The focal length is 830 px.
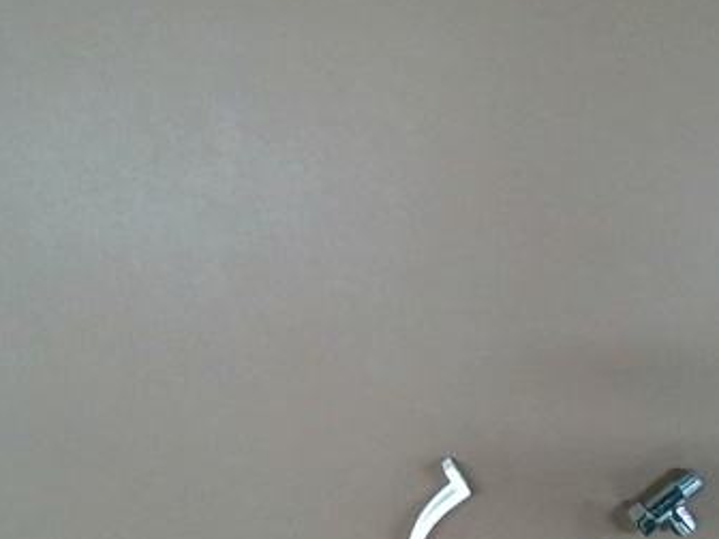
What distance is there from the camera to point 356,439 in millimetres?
624

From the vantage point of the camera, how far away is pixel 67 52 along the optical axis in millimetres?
641

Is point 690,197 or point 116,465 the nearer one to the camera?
point 690,197

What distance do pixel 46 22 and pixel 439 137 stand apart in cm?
29.7

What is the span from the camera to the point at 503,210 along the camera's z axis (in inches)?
24.14

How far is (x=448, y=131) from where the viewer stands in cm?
61.6

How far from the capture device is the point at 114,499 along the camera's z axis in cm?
64.2

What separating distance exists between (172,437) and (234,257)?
5.69 inches

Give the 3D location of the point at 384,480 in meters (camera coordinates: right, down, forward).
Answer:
(0.019, 0.161, 0.623)

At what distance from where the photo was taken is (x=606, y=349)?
23.89 inches

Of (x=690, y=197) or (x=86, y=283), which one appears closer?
(x=690, y=197)

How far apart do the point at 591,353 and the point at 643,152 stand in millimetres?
154

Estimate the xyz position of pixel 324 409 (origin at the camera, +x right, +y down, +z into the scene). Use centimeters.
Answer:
(-2.6, 10.6, 62.7)

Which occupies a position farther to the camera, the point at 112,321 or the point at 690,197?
the point at 112,321

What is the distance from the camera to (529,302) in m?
0.61

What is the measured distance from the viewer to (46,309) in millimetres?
645

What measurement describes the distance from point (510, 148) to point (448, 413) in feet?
0.67

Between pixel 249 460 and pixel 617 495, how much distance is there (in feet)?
0.93

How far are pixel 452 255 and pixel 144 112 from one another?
0.816ft

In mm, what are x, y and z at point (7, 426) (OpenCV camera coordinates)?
(-265, 120, 649)

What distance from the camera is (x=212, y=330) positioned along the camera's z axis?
634 mm
